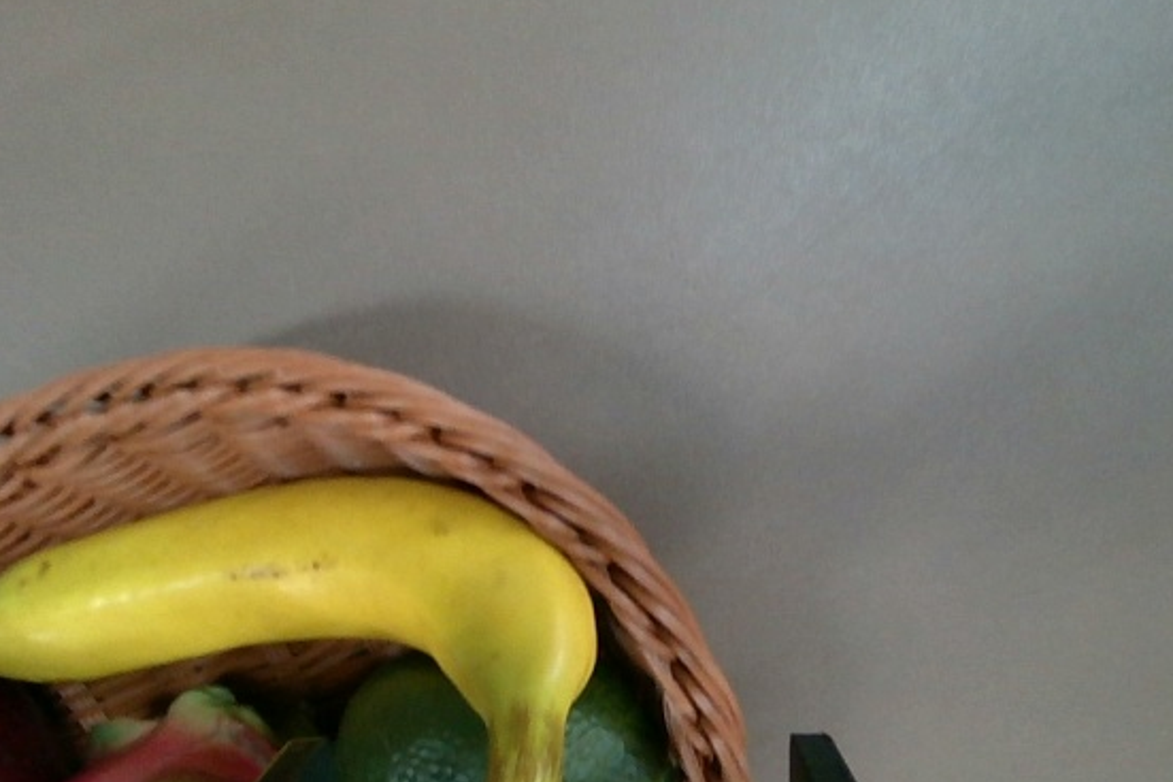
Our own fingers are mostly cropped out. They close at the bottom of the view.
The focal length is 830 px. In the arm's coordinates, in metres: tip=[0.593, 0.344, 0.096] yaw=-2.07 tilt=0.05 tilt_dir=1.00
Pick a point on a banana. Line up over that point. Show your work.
Banana: at (405, 559)
Where the gripper would land: (562, 755)
Offset right in the image: about -0.035 m
Offset up in the image: about 0.035 m
Image right, in the arm's axes = (cos(yaw), sin(yaw)) = (cos(-2.07), sin(-2.07)) = (-0.479, -0.878)
Image up, in the arm's axes = (-sin(yaw), cos(yaw)) = (0.878, -0.479)
Move = offset right * image right + offset up * image up = -0.035 * (-0.479, -0.878) + 0.035 * (0.878, -0.479) = (0.047, 0.014) m
Target = tip + move = (0.593, 0.344) + (0.047, 0.014) = (0.640, 0.358) m
Length of the move = sqrt(0.047^2 + 0.014^2) = 0.049 m
Lined up to begin with (within 0.02 m)? 0.049 >= 0.02, so no
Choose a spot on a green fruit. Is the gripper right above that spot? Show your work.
Green fruit: at (409, 738)
Where the gripper would land: (562, 755)
Offset right in the image: about -0.037 m
Offset up in the image: about -0.007 m (as if seen from straight overhead; perspective puts the point's pixel above the landing spot)
Image right, in the arm's axes = (cos(yaw), sin(yaw)) = (cos(-2.07), sin(-2.07)) = (-0.479, -0.878)
Image up, in the arm's axes = (-sin(yaw), cos(yaw)) = (0.878, -0.479)
Move = offset right * image right + offset up * image up = -0.037 * (-0.479, -0.878) + (-0.007) * (0.878, -0.479) = (0.012, 0.036) m
Target = tip + move = (0.593, 0.344) + (0.012, 0.036) = (0.605, 0.380) m
Length of the move = sqrt(0.012^2 + 0.036^2) = 0.038 m
Lined up (within 0.02 m)? 0.038 >= 0.02, so no
